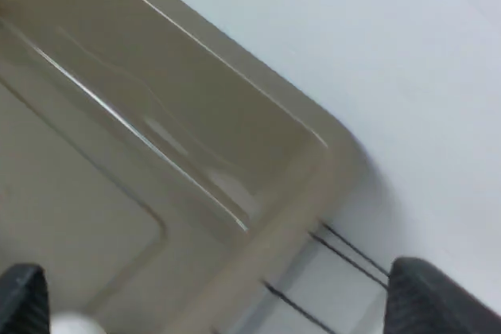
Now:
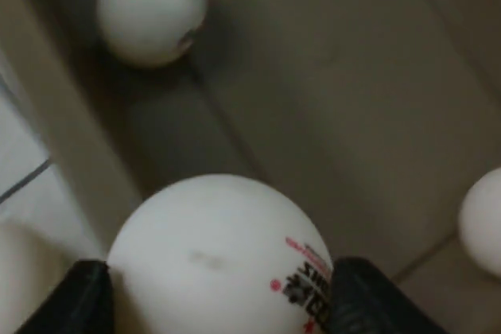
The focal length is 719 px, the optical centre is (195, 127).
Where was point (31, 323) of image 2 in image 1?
on the gripper
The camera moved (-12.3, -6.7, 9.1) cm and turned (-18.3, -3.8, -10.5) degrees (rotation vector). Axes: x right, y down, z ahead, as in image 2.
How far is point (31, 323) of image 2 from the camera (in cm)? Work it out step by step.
Match in image 1: it moves with the camera, so can't triangulate
Depth ≈ 9.5 cm
